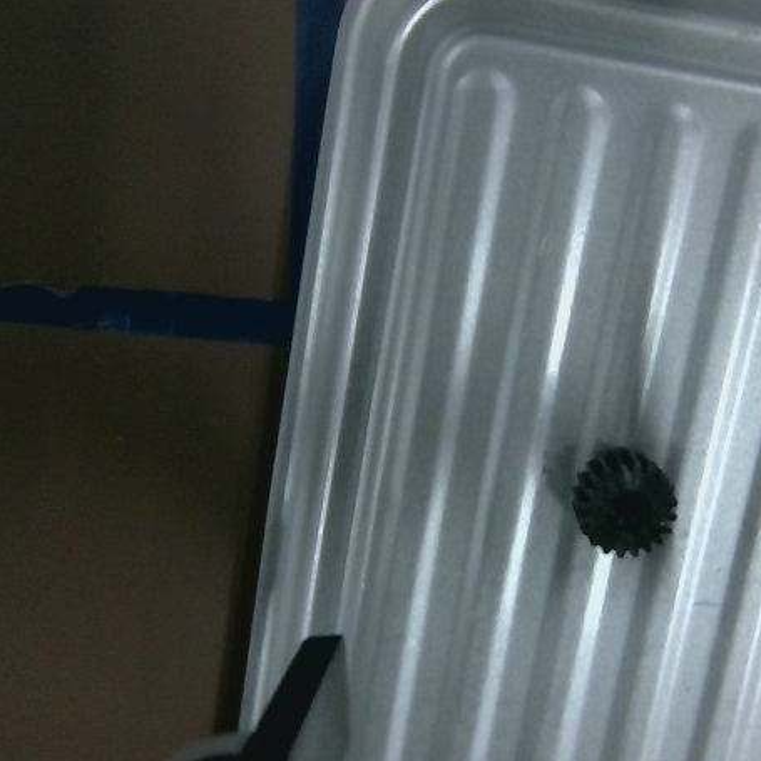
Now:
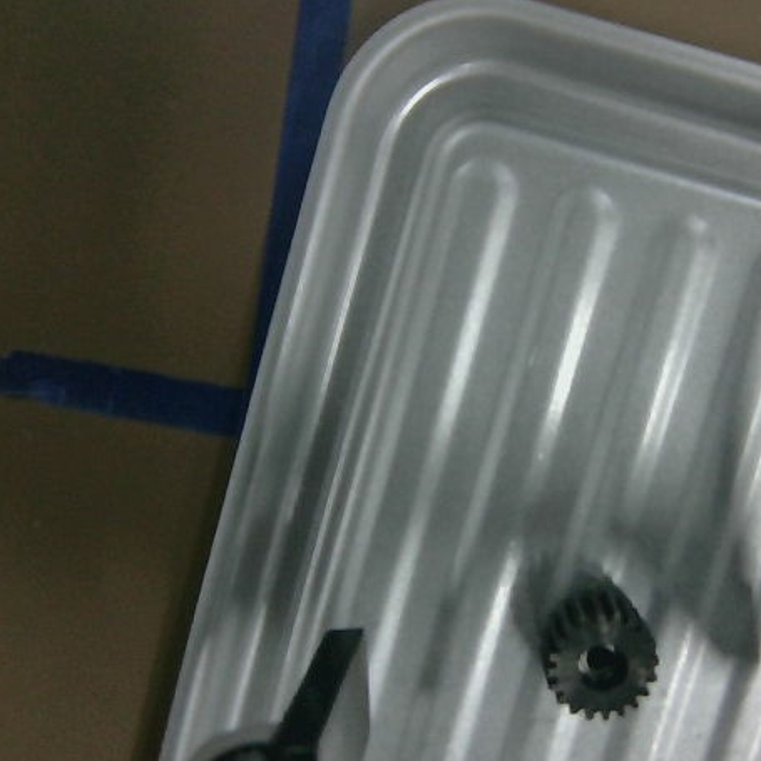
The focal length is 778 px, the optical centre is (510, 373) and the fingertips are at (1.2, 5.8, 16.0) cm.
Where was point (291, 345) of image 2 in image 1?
[327, 254]
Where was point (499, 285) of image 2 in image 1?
[506, 184]
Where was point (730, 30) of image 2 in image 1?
out of view
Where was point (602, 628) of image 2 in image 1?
[625, 477]
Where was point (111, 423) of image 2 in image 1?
[174, 344]
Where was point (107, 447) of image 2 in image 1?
[174, 365]
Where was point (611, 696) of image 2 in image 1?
[637, 535]
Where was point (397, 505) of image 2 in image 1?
[435, 390]
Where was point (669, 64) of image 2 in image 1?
out of view
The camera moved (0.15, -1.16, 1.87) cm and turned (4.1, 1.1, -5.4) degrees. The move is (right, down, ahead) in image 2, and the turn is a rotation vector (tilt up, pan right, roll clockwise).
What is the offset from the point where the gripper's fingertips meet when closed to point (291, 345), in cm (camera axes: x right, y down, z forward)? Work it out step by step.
Match in image 1: (327, 254)
Lens distortion: small
With the camera's turn undone = (327, 254) rotated by (-4.1, -1.1, 5.4) degrees = (322, 293)
Shift in y = 293 − 345 = -52 px
Pixels from centre = 293 − 373 = -80 px
Depth = (focal length × move down − pixels from centre × move ahead) ÷ shift = (778 × (-1.16) − (-80) × 1.87) ÷ (-52) = (-902.48 − (-149.6)) ÷ (-52) = -752.88 ÷ (-52) = 14.5 cm
Right of the camera = (x − centre x) × depth ÷ focal length = (291 − 510) × 14.5 ÷ 778 = -4.1 cm
Down from the camera = (y − centre y) × depth ÷ focal length = (345 − 373) × 14.5 ÷ 778 = -0.5 cm
Offset = (right, down, depth) − fingertips = (-4.1, -0.5, 14.5) − (1.2, 5.8, 16.0) = (-5.3, -6.3, -1.5) cm
Would the fingertips close on that exact spot? no
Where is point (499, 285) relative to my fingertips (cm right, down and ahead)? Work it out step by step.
Match in image 1: (506, 184)
Lens distortion: small
With the camera's turn undone = (506, 184) rotated by (-4.1, -1.1, 5.4) degrees = (506, 242)
Shift in y = 242 − 285 = -43 px
Pixels from centre = 242 − 373 = -131 px
Depth = (focal length × move down − pixels from centre × move ahead) ÷ shift = (778 × (-1.16) − (-131) × 1.87) ÷ (-43) = (-902.48 − (-244.97)) ÷ (-43) = -657.51 ÷ (-43) = 15.3 cm
Right of the camera = (x − centre x) × depth ÷ focal length = (499 − 510) × 15.3 ÷ 778 = -0.2 cm
Down from the camera = (y − centre y) × depth ÷ focal length = (285 − 373) × 15.3 ÷ 778 = -1.7 cm
Offset = (right, down, depth) − fingertips = (-0.2, -1.7, 15.3) − (1.2, 5.8, 16.0) = (-1.4, -7.5, -0.7) cm
Would the fingertips close on that exact spot? no
